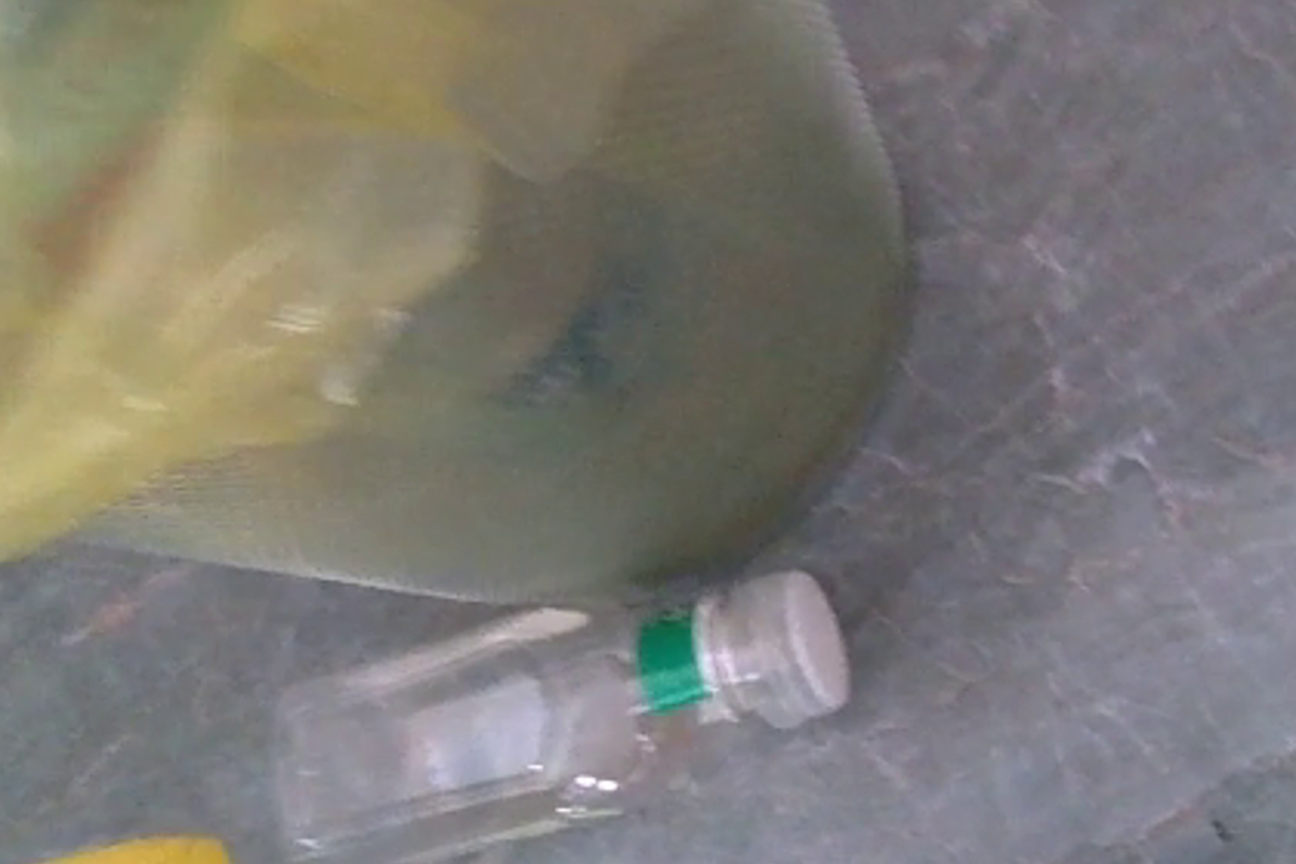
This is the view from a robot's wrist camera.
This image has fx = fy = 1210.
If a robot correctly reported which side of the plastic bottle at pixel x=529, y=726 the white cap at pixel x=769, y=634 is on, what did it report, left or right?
right
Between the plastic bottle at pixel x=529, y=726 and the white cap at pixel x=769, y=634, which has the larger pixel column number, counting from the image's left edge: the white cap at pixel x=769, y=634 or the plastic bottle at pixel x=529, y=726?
the white cap
